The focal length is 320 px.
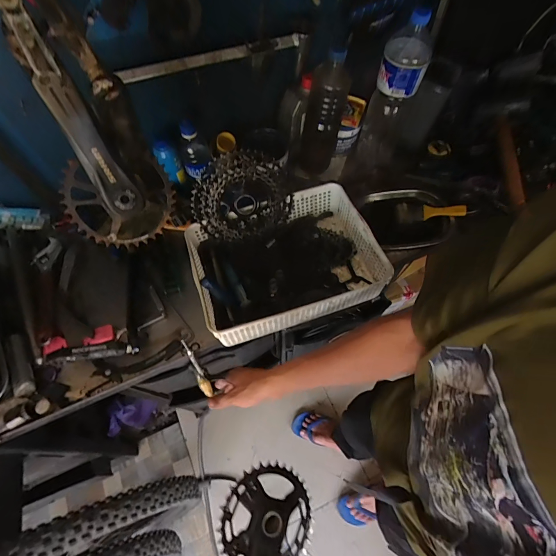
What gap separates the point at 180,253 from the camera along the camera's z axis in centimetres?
67.4

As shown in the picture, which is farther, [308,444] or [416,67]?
[308,444]

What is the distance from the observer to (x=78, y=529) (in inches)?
24.98

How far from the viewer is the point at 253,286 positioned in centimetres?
62.8

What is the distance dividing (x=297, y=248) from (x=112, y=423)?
87.9cm

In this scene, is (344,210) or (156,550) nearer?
(344,210)

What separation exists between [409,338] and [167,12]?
593mm

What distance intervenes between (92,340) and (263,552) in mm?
433

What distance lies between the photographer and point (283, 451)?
131.1 centimetres

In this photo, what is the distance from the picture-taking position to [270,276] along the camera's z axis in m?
0.646

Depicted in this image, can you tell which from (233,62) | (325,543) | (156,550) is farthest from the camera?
(325,543)

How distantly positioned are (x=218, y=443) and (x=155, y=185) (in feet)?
3.785

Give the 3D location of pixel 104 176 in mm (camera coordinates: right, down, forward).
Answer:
(-211, -123, 391)

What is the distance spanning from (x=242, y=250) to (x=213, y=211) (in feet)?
0.322

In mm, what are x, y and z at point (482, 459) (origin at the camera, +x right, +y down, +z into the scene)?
(160, 142, 252)

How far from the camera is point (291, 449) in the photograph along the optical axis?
1.312 meters

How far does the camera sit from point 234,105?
25.55 inches

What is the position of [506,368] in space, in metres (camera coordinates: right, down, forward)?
(0.165, 0.066, 0.232)

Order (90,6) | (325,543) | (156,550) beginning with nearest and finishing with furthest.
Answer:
(90,6), (156,550), (325,543)

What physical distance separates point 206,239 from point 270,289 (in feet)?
0.565

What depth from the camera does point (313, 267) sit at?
64.3 cm

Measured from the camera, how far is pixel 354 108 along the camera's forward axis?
2.464ft

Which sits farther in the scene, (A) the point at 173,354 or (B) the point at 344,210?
(B) the point at 344,210
